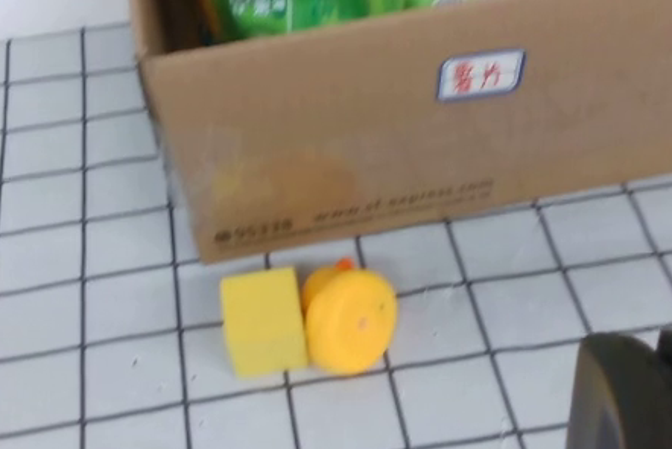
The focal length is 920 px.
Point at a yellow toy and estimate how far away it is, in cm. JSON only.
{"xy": [342, 326], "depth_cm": 41.4}
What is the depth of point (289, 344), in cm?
42.0
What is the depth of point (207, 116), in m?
0.386
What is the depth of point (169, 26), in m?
0.551
